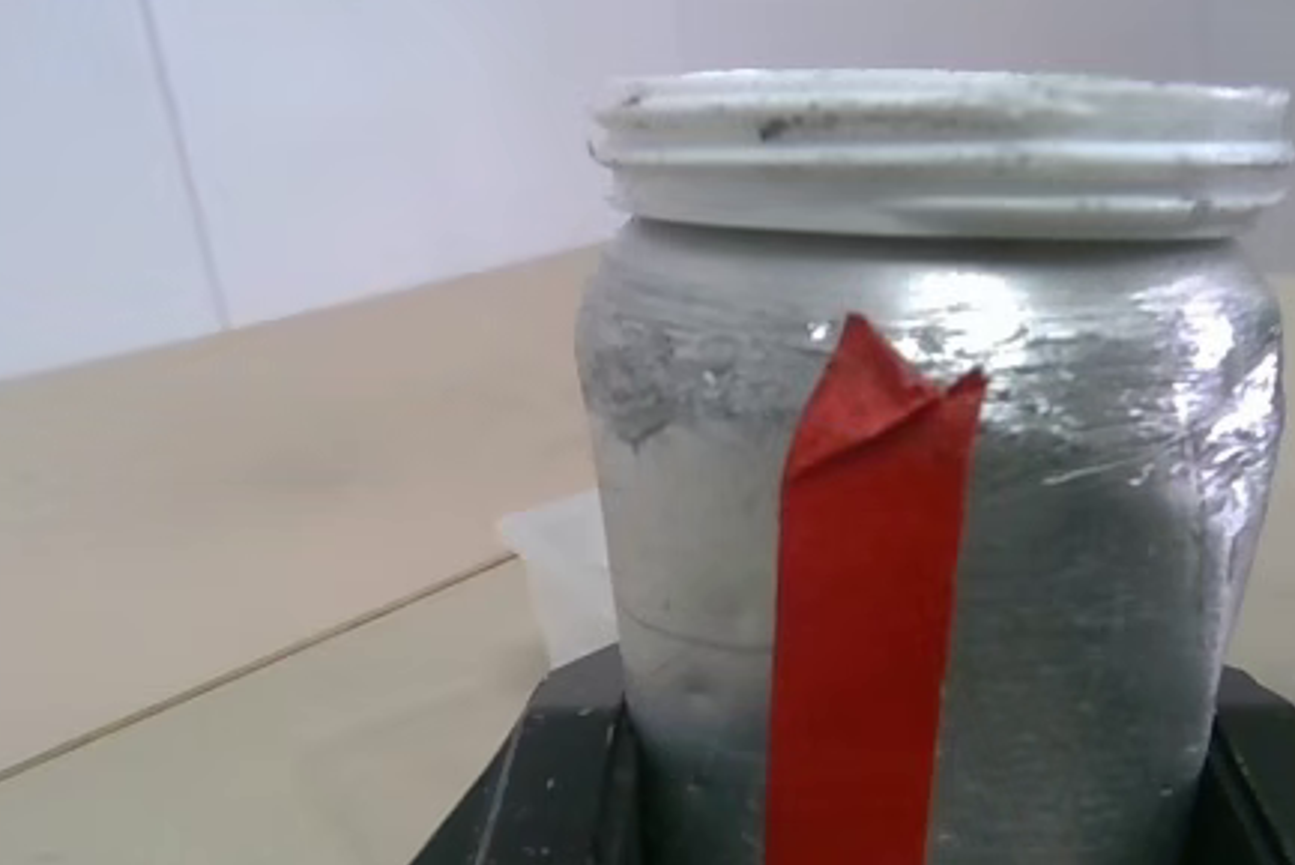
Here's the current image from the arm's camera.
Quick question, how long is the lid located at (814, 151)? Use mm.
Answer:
39 mm
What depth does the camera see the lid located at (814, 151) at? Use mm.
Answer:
60 mm
